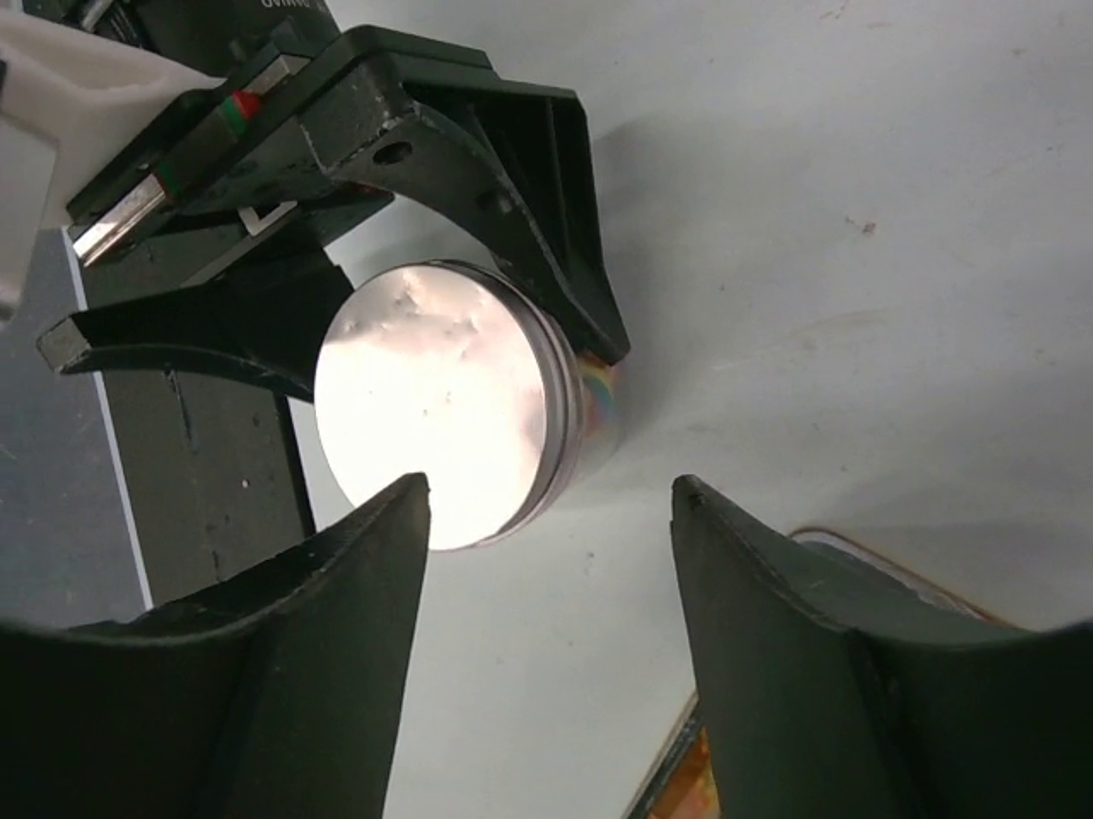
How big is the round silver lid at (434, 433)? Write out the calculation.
Real size ≈ 7.8 cm
Edges: (425, 265), (441, 548)
Size in pixels = sqrt((441 - 425)^2 + (548 - 265)^2) = 283 px
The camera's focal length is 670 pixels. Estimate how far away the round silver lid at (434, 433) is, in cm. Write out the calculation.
Distance = focal length * real size / size in pixels = 670 * 7.8 / 283 = 18.5 cm
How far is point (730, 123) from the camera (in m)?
0.213
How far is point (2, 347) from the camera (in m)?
0.391
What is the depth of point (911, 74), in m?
0.191
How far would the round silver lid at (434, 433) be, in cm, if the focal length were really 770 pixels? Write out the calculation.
Distance = focal length * real size / size in pixels = 770 * 7.8 / 283 = 21.2 cm
